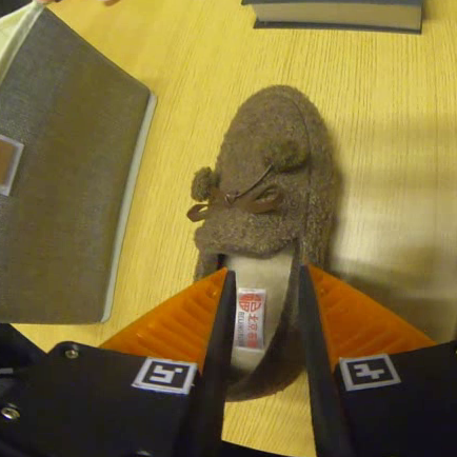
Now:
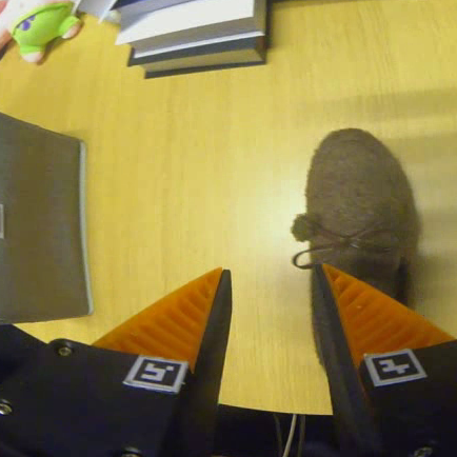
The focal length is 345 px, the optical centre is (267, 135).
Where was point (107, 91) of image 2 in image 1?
[198, 37]
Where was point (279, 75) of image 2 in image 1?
[438, 48]
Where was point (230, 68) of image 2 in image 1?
[374, 32]
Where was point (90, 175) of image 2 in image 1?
[152, 136]
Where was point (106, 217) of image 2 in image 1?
[164, 194]
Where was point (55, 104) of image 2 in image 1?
[122, 49]
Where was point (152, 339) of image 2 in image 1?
on the gripper
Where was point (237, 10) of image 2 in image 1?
out of view
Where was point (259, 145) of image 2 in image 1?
[414, 126]
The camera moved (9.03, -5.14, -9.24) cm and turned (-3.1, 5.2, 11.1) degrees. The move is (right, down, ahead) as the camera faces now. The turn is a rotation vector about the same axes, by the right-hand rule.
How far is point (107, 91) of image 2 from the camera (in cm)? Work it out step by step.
In image 1: (198, 37)
Lens distortion: too large to triangulate
Estimated depth: about 44.0 cm
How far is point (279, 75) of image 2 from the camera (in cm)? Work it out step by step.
In image 1: (438, 48)
Lens distortion: too large to triangulate
Estimated depth: about 36.0 cm
